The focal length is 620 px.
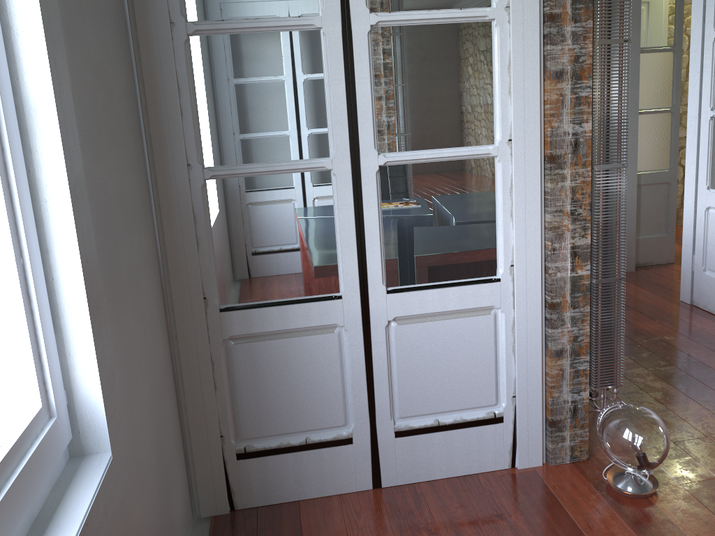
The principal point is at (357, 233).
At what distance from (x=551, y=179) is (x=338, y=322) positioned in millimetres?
853

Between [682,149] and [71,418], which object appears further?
[682,149]

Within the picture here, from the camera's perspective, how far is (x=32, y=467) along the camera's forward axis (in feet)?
3.37

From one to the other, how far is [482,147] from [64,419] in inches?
56.6

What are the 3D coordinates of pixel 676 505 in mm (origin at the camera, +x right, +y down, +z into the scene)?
(1036, 885, 2010)

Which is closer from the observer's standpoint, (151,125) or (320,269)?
(151,125)

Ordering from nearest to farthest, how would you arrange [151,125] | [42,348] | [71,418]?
[42,348], [71,418], [151,125]

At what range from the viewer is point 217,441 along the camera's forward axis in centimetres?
207

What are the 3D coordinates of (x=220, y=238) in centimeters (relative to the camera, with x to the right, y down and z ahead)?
(-44, 2, 197)

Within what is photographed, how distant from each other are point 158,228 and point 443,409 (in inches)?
45.5

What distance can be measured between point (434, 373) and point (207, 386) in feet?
2.54

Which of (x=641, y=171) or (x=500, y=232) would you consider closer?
(x=500, y=232)

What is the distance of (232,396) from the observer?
6.81ft

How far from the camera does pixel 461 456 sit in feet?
7.31

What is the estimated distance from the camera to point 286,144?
6.37 ft

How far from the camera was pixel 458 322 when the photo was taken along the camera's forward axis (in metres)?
2.14

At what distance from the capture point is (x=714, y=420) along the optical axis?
250 centimetres

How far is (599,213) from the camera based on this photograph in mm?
2078

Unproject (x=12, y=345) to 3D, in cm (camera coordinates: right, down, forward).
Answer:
(-61, 20, 109)

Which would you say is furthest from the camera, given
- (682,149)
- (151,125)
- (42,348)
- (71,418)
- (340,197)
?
(682,149)

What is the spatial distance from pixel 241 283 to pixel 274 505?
801 mm

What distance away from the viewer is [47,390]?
114 centimetres

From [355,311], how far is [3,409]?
110 centimetres
